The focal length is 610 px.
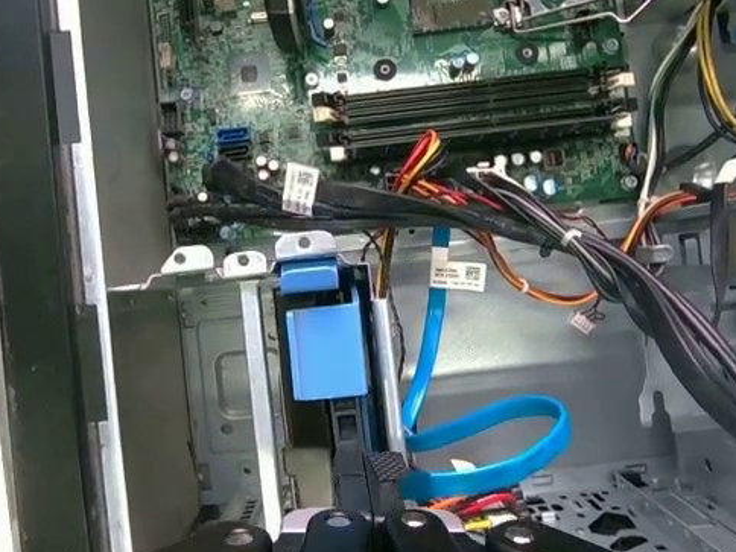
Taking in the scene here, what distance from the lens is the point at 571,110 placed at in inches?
12.20

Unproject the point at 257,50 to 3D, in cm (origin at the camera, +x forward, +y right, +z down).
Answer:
(31.1, -5.8, -11.9)

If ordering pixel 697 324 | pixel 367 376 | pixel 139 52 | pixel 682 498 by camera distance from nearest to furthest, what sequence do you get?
pixel 367 376
pixel 697 324
pixel 139 52
pixel 682 498

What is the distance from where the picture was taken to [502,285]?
0.333m

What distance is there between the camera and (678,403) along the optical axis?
10.93 inches

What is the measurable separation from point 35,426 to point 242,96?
0.682ft

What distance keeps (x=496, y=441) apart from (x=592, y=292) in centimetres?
9.5

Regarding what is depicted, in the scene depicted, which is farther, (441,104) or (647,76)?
(647,76)

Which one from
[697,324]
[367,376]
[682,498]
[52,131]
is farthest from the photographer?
[682,498]

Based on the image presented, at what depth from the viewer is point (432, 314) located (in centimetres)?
27.7

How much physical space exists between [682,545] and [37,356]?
0.846ft

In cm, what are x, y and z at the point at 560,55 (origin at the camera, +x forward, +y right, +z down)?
(31.8, 10.1, -11.6)

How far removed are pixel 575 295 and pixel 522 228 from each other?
0.280ft

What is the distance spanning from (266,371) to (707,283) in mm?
193

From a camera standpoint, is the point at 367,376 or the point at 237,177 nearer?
the point at 367,376

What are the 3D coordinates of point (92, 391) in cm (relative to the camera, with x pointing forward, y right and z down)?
(16.0, -7.5, 3.1)

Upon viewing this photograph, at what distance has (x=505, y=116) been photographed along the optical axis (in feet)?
1.014

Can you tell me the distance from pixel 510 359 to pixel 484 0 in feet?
0.628

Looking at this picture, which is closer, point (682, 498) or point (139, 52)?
point (139, 52)

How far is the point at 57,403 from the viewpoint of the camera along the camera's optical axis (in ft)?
0.506

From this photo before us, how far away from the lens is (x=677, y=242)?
0.951ft

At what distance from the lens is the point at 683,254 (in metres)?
0.288

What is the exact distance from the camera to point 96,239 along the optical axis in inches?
6.33
